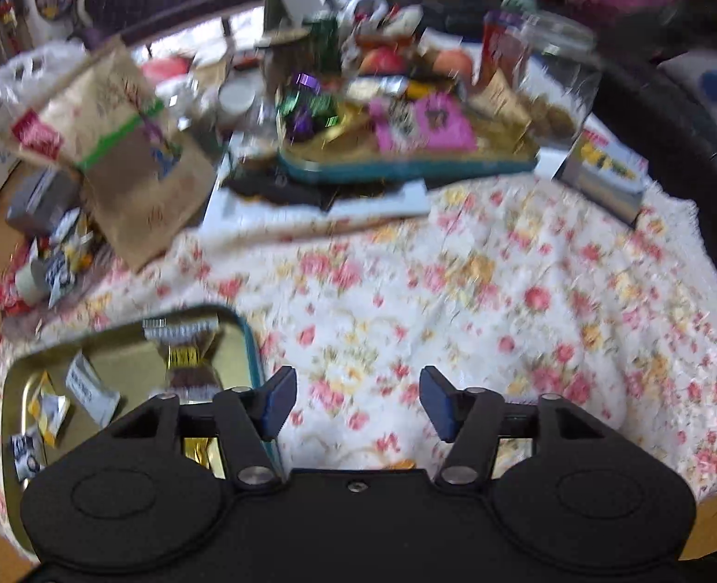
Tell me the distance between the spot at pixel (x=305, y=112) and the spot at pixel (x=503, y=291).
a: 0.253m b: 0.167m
a
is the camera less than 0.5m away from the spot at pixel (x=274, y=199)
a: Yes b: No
a
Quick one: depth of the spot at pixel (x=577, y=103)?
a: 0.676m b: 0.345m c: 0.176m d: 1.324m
b
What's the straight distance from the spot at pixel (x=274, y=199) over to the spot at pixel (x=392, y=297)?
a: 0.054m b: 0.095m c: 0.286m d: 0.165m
d
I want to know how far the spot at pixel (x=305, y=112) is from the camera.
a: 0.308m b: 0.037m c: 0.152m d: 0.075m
a
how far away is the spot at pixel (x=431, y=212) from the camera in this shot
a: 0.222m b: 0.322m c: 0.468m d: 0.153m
b
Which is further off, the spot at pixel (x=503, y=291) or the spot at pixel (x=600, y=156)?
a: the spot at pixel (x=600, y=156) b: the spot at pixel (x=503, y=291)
a
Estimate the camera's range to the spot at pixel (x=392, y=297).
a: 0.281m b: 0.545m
a
